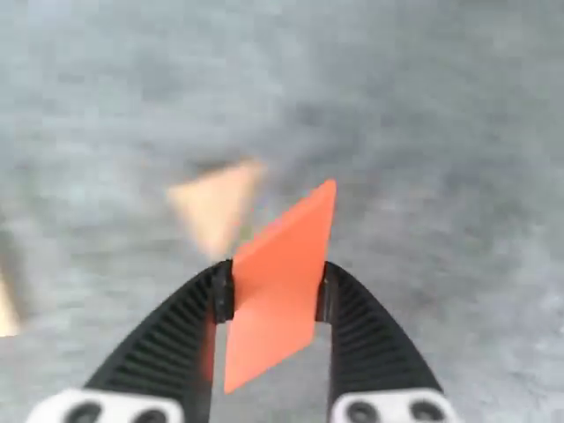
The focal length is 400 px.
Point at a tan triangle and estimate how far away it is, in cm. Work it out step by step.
Position in the image: (213, 205)
Endpoints: (211, 171), (237, 239)
Apparent size = sqrt((237 - 211)^2 + (239 - 171)^2) = 73 px
True size: about 2.9 cm
Distance from the camera = focal length * true size / apparent size = 400 * 2.9 / 73 = 15.9 cm
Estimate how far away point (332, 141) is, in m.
0.145
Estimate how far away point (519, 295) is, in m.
0.172
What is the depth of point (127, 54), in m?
0.133
